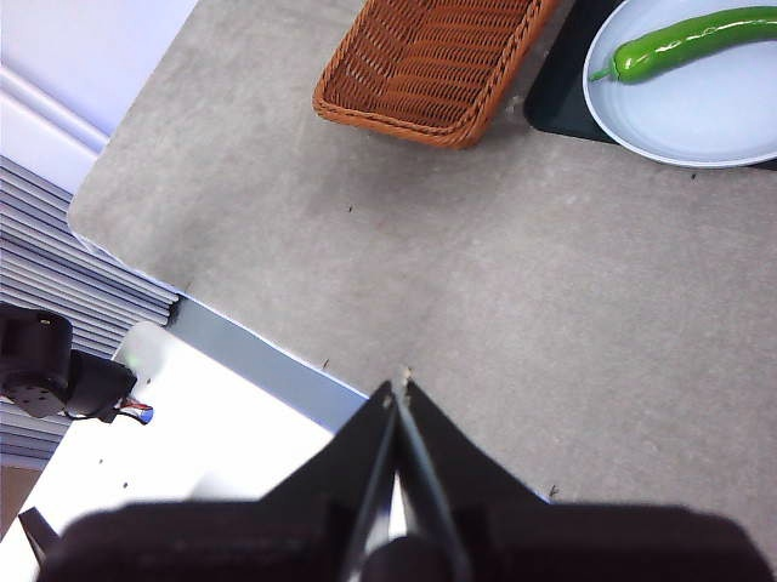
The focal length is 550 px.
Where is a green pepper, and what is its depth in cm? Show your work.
Pixel: (692, 39)
Edges: (677, 23), (689, 60)
Apparent span = sqrt((689 - 677)**2 + (60 - 23)**2) = 39 px
Physical span ~ 2.8 cm
Depth = focal length * physical span / apparent span = 550 * 2.8 / 39 = 39.5 cm
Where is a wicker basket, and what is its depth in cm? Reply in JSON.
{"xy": [421, 69], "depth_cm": 54.3}
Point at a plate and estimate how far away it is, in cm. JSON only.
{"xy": [705, 114], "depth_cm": 40.4}
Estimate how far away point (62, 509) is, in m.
0.587
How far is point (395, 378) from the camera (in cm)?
44.6
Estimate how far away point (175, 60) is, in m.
0.787
